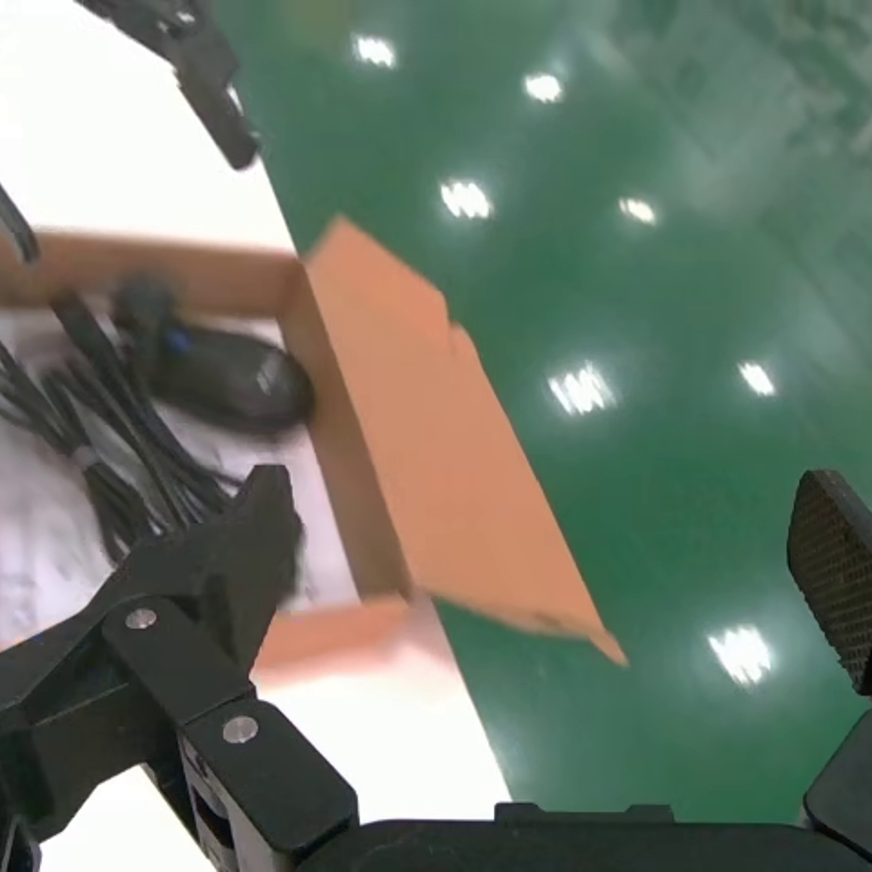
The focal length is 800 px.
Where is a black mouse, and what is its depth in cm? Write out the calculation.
Pixel: (218, 373)
Edges: (112, 312), (302, 420)
Span in pixels = √((302 − 112)² + (420 − 312)²) = 219 px
True span ≈ 11.5 cm
Distance from the camera = focal length × true span ÷ span in pixels = 800 × 11.5 ÷ 219 = 42.0 cm
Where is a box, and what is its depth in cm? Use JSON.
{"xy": [447, 527], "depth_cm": 42.2}
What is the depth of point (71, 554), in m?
0.357
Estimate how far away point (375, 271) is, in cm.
52.7
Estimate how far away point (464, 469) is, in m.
0.482
